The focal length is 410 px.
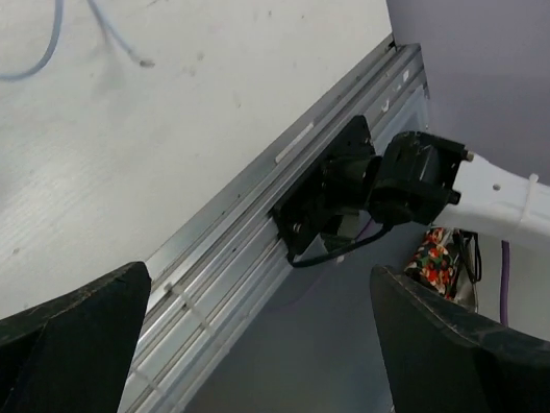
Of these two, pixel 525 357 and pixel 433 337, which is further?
pixel 433 337

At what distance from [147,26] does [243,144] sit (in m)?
0.130

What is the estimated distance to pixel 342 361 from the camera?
22.52 inches

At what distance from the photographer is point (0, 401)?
0.068m

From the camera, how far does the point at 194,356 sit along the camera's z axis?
14.61 inches

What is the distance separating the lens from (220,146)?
1.215ft

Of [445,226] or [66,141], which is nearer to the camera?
[66,141]

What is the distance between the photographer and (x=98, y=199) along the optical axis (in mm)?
292

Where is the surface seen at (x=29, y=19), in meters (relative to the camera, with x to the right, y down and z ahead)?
(-0.149, -0.113, 0.251)

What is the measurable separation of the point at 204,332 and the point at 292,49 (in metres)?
0.296

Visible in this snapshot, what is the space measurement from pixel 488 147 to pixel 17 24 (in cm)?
65.8

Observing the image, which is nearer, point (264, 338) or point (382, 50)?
point (264, 338)

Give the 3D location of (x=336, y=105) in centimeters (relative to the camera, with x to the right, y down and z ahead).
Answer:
(7.6, -12.3, 51.1)

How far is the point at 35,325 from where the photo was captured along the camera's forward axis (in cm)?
8.5

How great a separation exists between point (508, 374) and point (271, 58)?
1.277 ft

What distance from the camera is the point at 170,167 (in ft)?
1.096

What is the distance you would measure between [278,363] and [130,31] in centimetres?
36.7

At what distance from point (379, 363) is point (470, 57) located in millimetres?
491

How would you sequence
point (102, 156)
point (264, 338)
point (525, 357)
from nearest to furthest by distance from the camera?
point (525, 357), point (102, 156), point (264, 338)

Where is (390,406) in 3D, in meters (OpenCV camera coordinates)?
(0.209, 0.362, 0.721)

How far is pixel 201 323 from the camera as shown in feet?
1.236

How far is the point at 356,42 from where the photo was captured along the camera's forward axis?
0.515 metres

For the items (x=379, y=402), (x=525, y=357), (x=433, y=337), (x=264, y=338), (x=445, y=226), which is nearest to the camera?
(x=525, y=357)
